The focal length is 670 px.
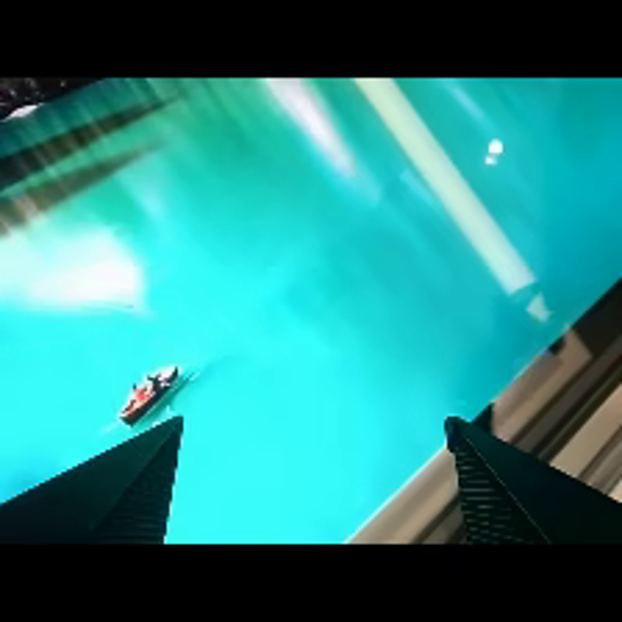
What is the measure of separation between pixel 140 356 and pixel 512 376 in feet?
0.919

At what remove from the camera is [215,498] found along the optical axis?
1.358 ft

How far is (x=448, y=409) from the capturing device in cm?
48.4

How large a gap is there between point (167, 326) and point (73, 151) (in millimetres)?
131

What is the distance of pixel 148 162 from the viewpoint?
1.483ft

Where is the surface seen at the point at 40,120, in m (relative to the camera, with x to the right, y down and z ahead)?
(-0.163, -0.131, 0.435)

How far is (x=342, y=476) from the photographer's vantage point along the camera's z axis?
44.5cm

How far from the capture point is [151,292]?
0.431 meters

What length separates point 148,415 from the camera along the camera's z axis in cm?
41.1

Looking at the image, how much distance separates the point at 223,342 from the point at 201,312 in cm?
2.5

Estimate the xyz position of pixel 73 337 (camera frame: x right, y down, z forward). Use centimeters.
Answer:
(-13.3, 1.0, 40.9)

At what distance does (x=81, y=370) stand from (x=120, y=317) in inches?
1.60

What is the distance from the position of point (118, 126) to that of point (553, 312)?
36.3cm

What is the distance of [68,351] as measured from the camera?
0.406 m

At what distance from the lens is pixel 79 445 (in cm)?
39.6

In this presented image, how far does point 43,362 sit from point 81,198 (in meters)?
0.109

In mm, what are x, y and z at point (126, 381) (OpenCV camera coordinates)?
(-101, 37, 413)

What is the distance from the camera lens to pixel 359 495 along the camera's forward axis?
0.446m
